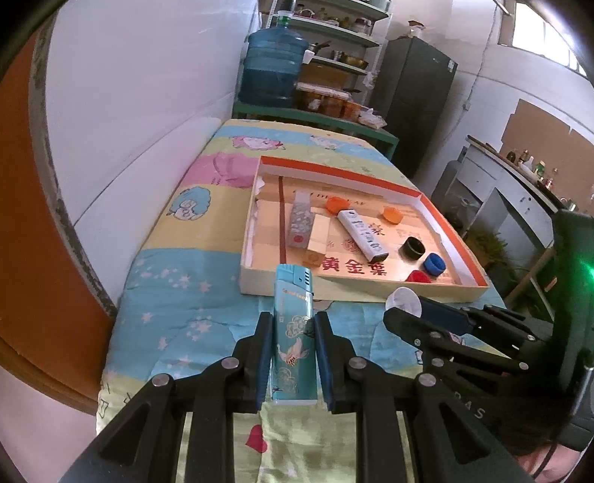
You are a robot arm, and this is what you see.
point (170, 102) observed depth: 21.8 cm
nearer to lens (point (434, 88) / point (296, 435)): Point (296, 435)
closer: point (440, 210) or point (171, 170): Point (171, 170)
